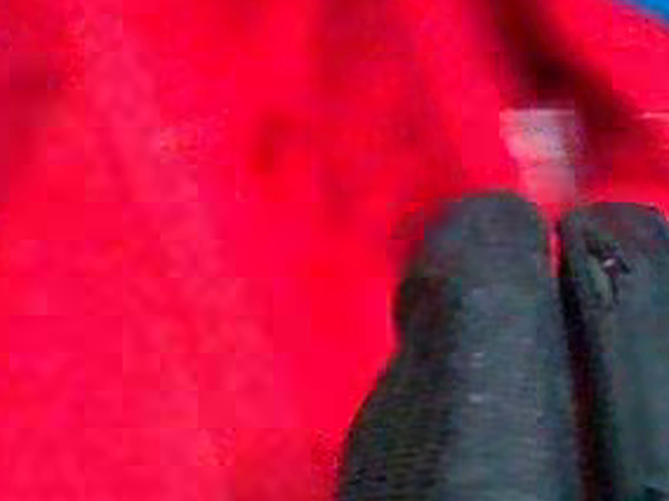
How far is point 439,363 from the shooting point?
65mm

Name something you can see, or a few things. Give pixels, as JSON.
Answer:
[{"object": "red shirt", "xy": [83, 189]}]

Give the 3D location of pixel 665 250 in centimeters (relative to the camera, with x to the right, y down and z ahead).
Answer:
(2.8, 0.0, 7.7)

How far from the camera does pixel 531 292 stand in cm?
7.1

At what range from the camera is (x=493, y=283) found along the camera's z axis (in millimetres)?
71

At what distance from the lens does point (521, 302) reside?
7.0cm

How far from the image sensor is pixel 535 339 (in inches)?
2.64

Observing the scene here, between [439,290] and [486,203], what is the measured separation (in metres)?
0.014

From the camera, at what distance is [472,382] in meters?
0.063

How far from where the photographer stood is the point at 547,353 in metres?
0.066

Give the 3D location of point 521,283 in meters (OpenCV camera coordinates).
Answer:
(0.014, 0.003, 0.072)

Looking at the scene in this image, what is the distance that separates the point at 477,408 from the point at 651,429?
1.2cm

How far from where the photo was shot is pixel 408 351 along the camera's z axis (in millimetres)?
69
